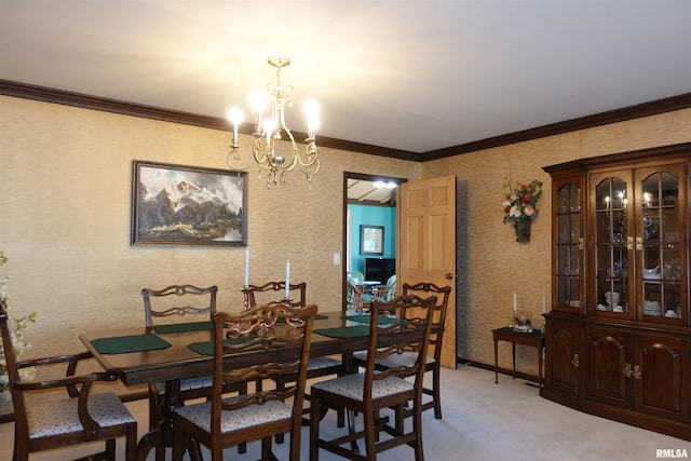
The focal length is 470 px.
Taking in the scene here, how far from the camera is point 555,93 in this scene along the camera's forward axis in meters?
3.64

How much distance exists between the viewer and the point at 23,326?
11.4ft

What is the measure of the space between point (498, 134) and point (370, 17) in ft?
9.47

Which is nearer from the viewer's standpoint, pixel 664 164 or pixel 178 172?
pixel 664 164

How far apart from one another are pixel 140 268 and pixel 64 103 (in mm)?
1450

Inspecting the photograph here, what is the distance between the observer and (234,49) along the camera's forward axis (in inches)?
113

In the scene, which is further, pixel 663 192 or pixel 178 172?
pixel 178 172

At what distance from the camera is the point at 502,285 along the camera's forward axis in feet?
16.3

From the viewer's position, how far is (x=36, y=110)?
363 cm

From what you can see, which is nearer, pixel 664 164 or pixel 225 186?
pixel 664 164

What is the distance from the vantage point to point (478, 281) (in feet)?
17.2

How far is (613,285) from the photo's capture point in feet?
12.2

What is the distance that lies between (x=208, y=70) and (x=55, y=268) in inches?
77.7

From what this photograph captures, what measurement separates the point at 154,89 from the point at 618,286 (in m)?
3.92

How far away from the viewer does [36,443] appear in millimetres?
2010

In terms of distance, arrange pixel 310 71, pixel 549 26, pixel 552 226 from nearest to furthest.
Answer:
pixel 549 26 → pixel 310 71 → pixel 552 226

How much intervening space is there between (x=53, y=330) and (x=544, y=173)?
15.0 feet

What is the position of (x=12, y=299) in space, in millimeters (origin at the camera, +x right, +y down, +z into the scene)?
(-2502, 519, 3533)

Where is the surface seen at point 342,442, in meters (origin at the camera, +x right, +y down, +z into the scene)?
(-0.02, 1.19, 2.64)

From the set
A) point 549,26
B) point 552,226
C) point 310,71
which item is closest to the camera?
point 549,26

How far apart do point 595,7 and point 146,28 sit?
237 centimetres

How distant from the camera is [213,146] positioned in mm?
4457

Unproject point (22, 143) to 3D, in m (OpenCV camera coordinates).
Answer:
(-2.46, -0.66, 3.58)
